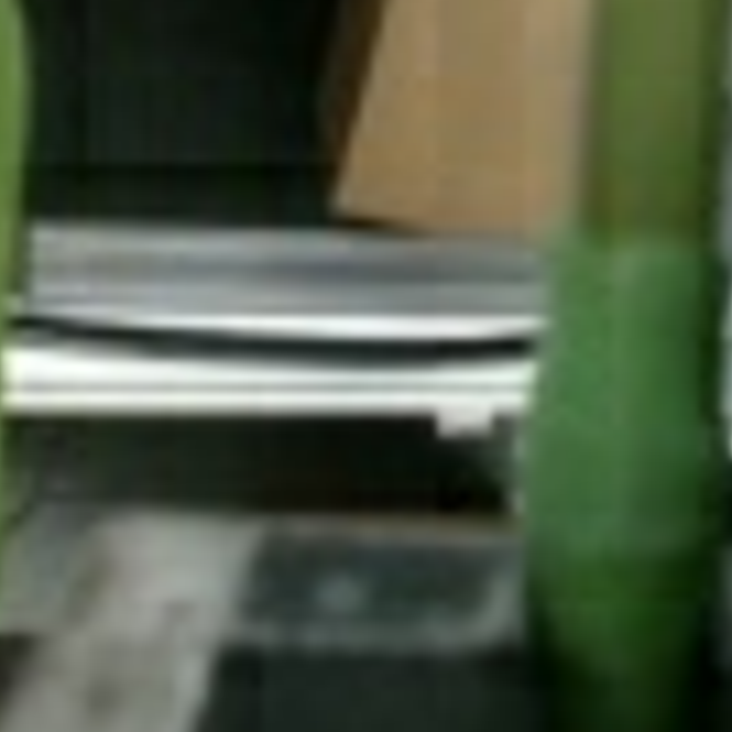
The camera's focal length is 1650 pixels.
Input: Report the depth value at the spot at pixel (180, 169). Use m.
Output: 1.639 metres
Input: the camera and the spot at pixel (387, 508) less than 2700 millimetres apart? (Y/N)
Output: Y
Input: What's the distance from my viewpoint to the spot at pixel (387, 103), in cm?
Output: 123.7 centimetres
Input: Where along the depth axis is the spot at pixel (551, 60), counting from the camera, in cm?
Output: 124.1 centimetres
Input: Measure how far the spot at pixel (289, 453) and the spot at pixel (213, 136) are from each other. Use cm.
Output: 31.4 centimetres
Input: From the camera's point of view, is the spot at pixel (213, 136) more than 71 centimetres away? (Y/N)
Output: Y
